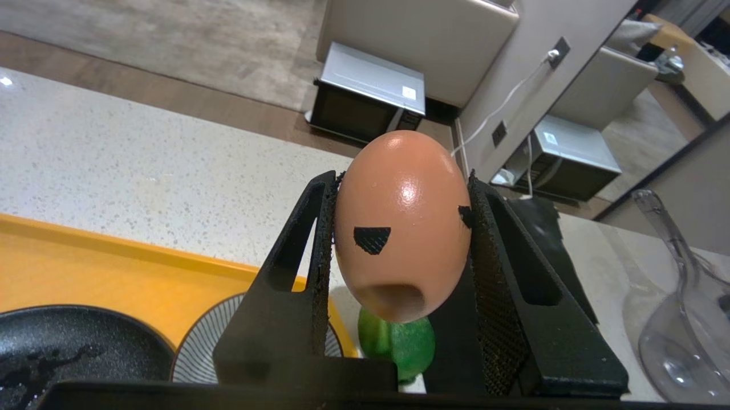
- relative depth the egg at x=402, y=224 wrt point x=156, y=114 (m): -0.35
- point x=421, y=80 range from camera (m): 1.77
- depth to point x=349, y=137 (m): 1.73
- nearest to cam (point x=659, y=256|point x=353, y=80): point x=659, y=256
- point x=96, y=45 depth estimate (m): 1.61
